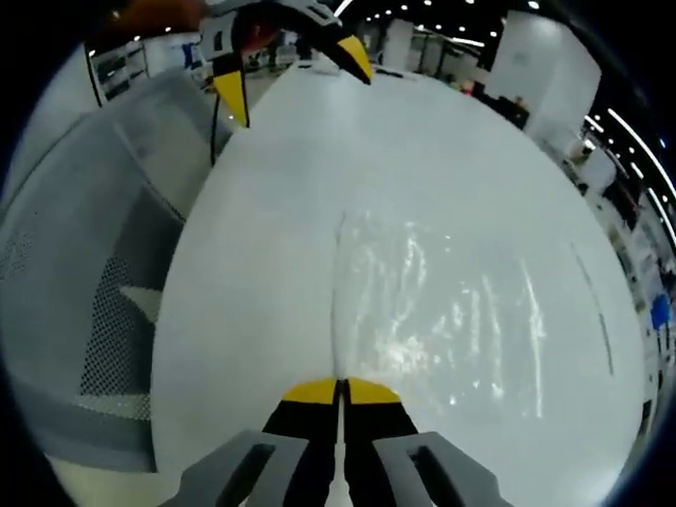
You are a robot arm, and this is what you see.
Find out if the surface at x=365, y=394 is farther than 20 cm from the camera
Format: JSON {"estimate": false}
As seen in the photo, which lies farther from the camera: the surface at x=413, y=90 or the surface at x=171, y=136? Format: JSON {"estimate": "surface at x=413, y=90"}
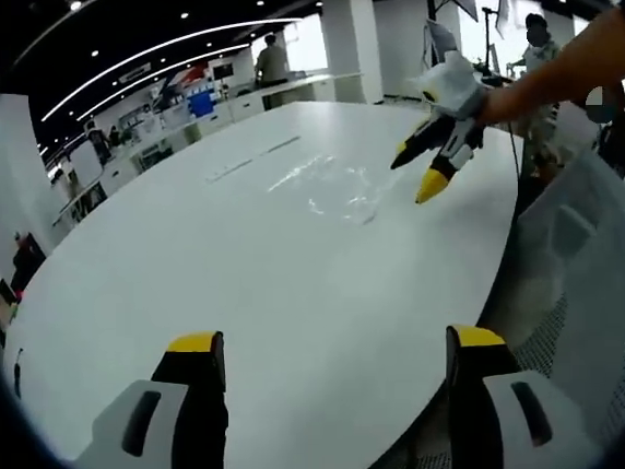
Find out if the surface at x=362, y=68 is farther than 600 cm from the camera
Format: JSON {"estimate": false}
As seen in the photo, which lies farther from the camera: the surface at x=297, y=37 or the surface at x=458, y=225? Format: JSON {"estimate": "surface at x=297, y=37"}
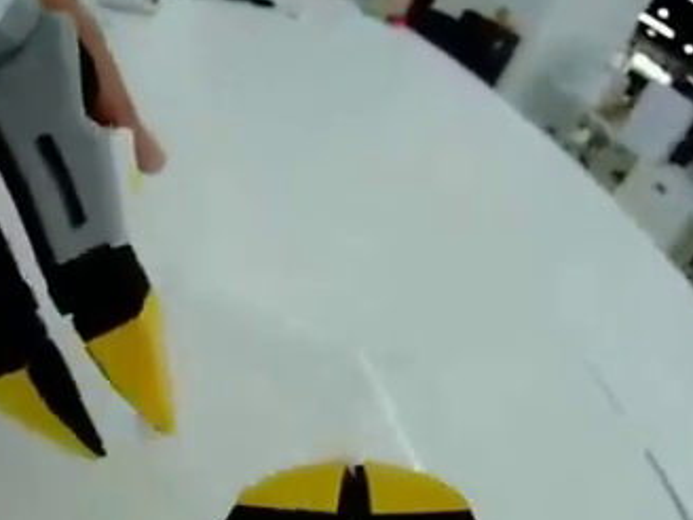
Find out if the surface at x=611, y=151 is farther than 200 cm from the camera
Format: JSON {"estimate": true}
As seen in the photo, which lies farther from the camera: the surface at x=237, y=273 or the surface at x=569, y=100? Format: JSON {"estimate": "surface at x=569, y=100"}
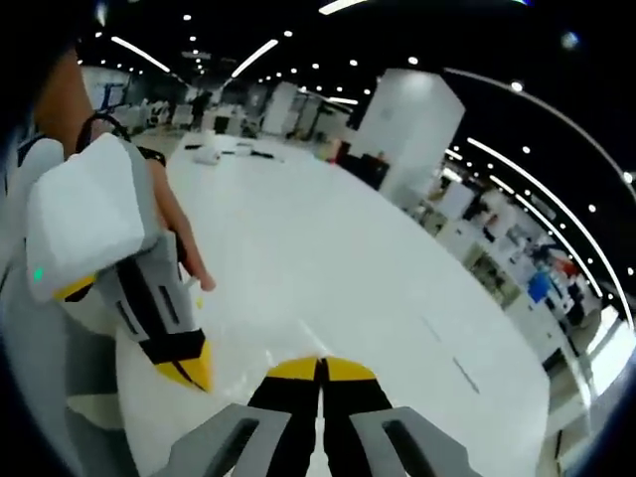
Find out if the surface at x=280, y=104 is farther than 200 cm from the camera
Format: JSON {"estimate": true}
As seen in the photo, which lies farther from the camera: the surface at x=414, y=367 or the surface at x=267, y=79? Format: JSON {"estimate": "surface at x=267, y=79"}
